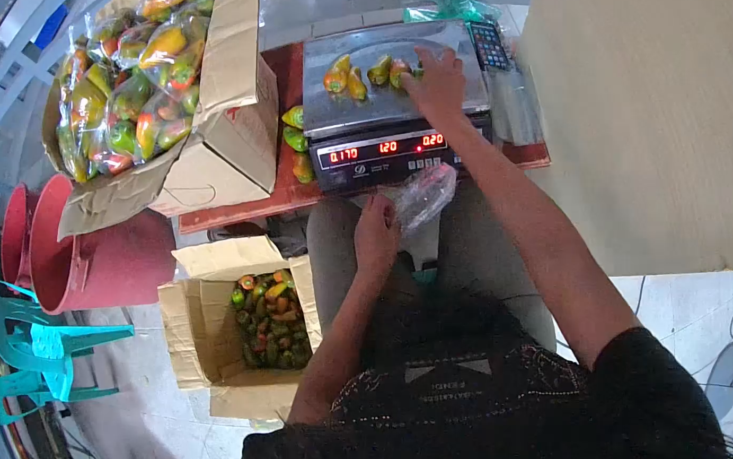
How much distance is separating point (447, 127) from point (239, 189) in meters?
0.417

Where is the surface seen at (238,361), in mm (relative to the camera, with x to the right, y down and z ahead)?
(-413, 411, 914)

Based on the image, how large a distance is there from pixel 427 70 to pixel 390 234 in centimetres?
26.4

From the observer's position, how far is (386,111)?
0.552m

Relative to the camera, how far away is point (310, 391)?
37.6 cm

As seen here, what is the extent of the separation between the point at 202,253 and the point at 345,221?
0.395 metres

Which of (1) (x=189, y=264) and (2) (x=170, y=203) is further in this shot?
(1) (x=189, y=264)

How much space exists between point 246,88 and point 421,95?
246 millimetres

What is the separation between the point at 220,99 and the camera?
0.357 metres

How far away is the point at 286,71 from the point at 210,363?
777mm

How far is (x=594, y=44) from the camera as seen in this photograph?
331mm

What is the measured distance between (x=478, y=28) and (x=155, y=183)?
745 mm

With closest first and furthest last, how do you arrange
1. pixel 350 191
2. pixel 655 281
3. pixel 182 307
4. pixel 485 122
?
1. pixel 485 122
2. pixel 350 191
3. pixel 182 307
4. pixel 655 281

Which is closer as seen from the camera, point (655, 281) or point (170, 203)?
point (170, 203)

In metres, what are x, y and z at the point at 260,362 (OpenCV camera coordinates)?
(-0.347, 0.416, 0.939)

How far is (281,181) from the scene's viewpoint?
0.660 metres

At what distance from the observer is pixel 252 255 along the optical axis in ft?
2.333

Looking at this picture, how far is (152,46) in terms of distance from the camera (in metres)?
0.311

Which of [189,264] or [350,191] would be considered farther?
[189,264]

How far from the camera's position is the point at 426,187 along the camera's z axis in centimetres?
53.6

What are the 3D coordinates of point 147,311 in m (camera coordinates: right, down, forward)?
(-0.982, 0.352, 1.171)

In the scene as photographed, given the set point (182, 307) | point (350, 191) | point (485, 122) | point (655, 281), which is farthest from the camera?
point (655, 281)

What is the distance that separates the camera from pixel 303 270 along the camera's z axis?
0.719 m
